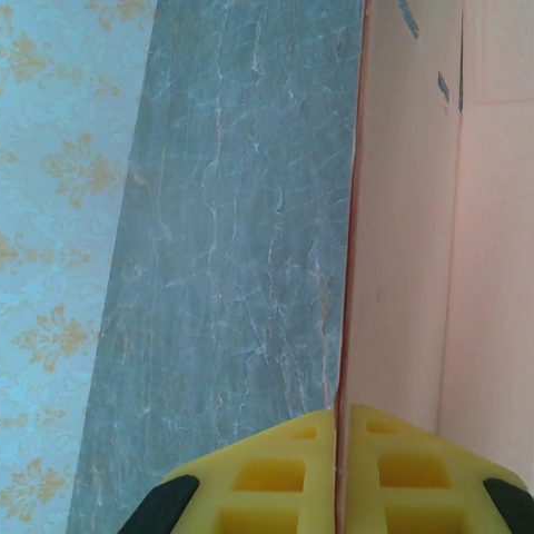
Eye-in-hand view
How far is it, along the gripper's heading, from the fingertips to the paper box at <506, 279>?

9.0cm

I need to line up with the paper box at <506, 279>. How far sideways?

6.8cm right

